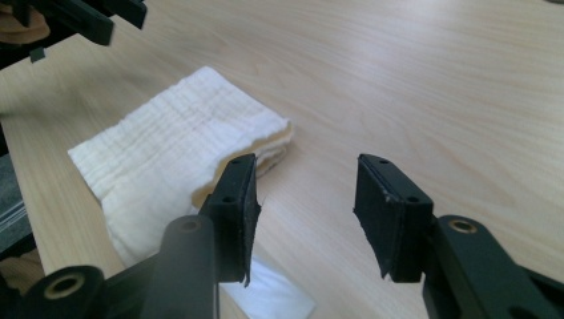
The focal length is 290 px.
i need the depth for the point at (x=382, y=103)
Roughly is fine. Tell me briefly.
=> 24 cm or so.
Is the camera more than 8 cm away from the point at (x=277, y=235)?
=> yes
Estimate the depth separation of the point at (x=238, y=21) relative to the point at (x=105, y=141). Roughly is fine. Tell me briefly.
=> Estimated 15 cm.
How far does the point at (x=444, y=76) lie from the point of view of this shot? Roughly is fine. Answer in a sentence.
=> I'd estimate 25 cm.
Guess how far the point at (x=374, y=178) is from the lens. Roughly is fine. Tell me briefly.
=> Around 9 cm.
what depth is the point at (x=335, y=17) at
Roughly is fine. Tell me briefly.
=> 35 cm or so.
